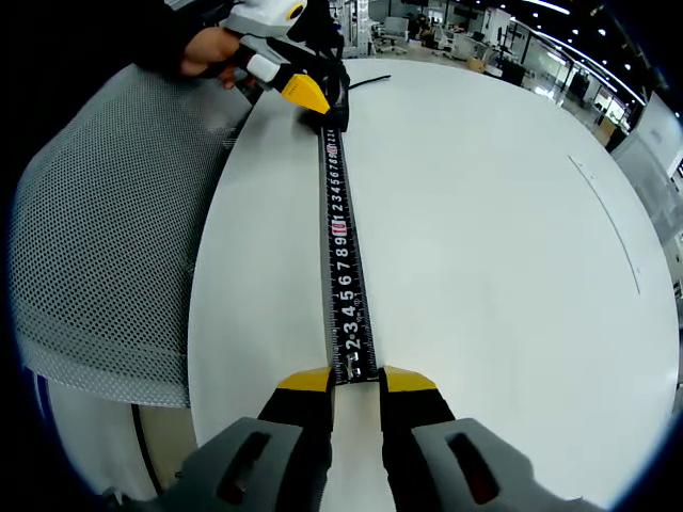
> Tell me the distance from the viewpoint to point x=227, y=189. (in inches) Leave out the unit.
8.1
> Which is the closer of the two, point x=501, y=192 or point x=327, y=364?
point x=327, y=364
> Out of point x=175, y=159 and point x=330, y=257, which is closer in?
point x=330, y=257
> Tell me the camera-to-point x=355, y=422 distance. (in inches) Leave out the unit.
4.6
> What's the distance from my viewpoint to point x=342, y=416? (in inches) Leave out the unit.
4.6
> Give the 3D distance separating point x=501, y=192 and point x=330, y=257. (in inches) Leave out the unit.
7.6
